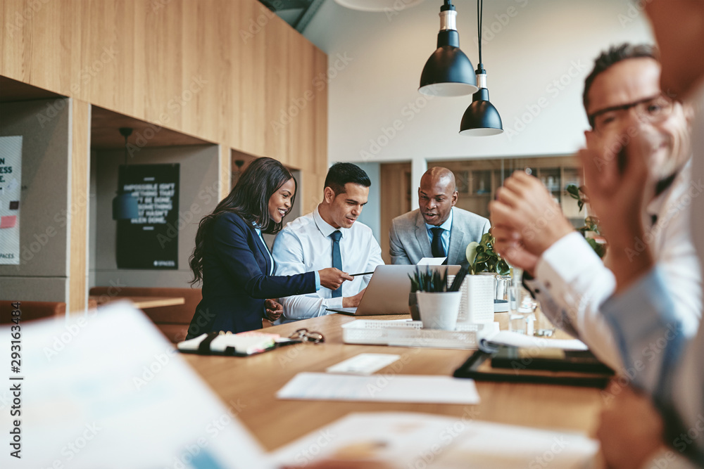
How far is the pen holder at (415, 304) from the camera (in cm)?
154.3
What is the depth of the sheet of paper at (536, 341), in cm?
130.7
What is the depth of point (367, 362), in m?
1.10
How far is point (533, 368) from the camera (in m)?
0.99
